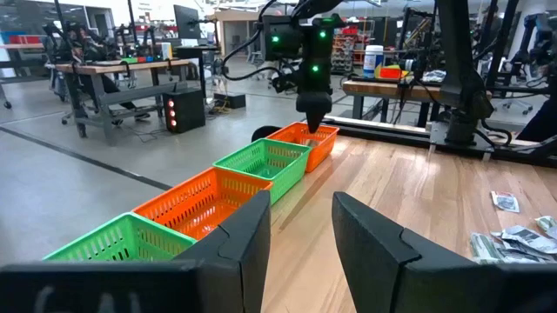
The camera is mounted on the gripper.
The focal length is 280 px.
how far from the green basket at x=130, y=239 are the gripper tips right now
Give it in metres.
roughly 0.289 m
